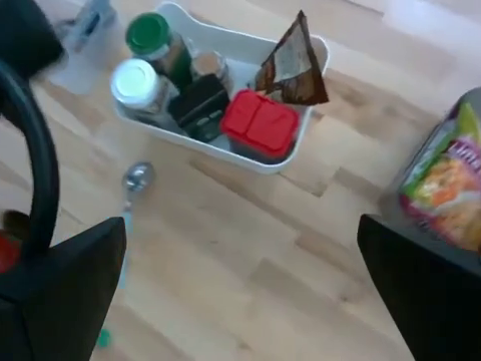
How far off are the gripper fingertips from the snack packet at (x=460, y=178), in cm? About 23.9 cm.
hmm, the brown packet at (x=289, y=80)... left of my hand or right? Right.
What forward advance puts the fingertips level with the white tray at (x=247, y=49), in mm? About 308 mm.
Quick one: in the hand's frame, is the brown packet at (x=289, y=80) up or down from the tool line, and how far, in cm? 3.3 cm up.
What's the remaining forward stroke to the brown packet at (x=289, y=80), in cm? About 23.8 cm.
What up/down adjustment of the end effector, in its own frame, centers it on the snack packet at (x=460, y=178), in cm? 3.6 cm down.
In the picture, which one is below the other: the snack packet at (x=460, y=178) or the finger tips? The finger tips.
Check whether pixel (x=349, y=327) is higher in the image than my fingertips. No.
